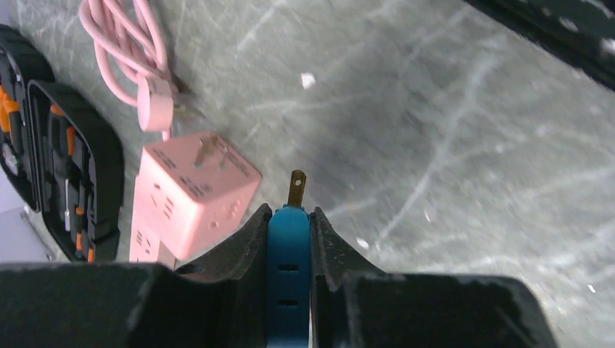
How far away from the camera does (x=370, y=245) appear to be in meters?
0.20

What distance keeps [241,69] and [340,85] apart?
0.08m

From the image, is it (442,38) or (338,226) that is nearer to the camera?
(442,38)

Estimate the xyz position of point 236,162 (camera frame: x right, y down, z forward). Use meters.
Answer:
(-0.050, -0.009, 0.224)

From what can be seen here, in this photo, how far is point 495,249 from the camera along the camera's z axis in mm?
156

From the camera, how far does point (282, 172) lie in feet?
0.72

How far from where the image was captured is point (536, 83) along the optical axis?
12.8cm

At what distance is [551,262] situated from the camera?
144 mm

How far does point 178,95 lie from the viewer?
0.25 meters

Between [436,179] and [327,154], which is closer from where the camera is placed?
[436,179]

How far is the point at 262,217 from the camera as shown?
0.410 feet

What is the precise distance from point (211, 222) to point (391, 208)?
116mm

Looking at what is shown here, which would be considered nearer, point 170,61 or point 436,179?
point 436,179

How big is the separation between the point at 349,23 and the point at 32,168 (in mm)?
497

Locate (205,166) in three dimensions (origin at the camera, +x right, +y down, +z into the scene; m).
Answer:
(-0.067, -0.006, 0.209)

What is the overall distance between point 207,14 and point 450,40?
0.16 m

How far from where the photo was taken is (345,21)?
0.16m

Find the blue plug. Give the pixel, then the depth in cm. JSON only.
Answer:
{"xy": [289, 283], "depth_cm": 10.5}
